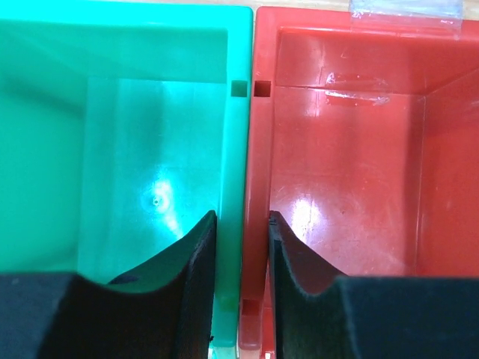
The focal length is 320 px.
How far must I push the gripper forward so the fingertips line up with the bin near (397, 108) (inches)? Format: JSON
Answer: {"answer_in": 3.3}
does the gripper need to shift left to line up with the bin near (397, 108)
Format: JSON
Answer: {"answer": false}
